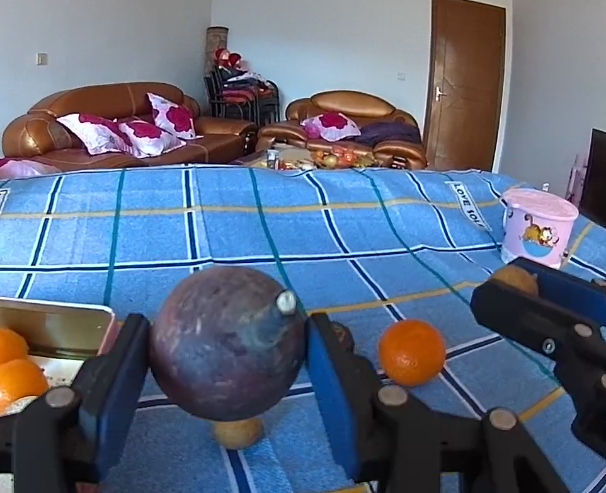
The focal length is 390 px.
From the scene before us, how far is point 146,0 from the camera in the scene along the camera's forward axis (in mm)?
2859

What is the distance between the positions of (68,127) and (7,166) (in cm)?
101.7

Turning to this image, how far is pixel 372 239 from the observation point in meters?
0.43

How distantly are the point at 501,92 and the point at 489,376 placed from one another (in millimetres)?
4435

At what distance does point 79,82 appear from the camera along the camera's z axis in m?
2.40

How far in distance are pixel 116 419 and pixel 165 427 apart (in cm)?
13.1

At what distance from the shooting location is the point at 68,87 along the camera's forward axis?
7.573 ft

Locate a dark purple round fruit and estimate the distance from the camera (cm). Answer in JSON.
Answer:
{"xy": [217, 341], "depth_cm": 9.7}

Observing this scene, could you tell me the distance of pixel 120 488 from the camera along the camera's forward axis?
0.14 m

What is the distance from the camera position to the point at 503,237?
49.2cm

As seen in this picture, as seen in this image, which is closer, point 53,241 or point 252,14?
point 53,241

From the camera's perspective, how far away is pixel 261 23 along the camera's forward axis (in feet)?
12.90

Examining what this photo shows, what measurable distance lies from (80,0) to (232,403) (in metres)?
3.25

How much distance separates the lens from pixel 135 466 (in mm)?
159

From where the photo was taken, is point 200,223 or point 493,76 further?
point 493,76

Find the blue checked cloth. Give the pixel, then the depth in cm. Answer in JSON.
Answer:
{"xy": [239, 228], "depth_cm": 39.0}

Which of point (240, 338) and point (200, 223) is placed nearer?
point (240, 338)

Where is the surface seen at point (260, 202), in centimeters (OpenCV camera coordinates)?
(-4.7, -4.9, 42.9)

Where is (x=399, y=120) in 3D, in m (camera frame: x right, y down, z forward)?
(0.998, -1.222, 3.614)
